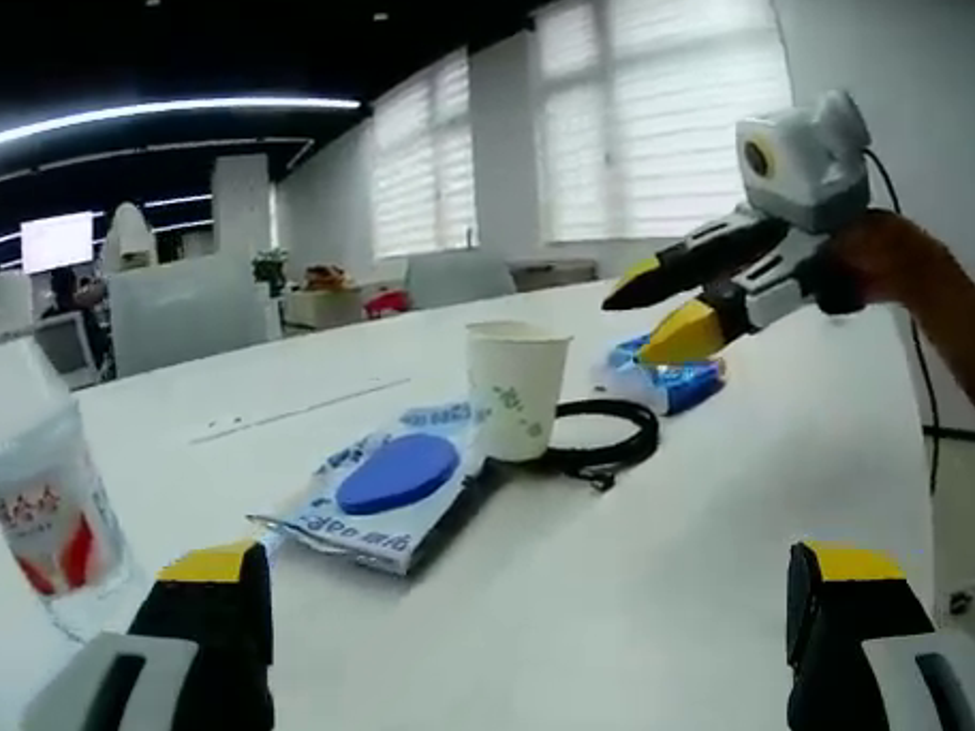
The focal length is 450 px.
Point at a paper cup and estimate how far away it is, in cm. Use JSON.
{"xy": [516, 362], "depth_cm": 27.1}
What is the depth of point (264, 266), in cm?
287.8
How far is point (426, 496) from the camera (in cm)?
26.3
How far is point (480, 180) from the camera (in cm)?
330.4
